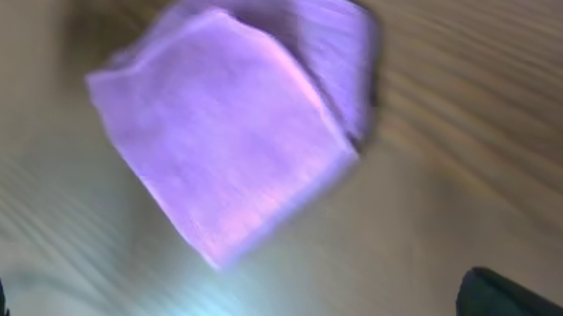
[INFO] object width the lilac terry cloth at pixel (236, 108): 18 centimetres
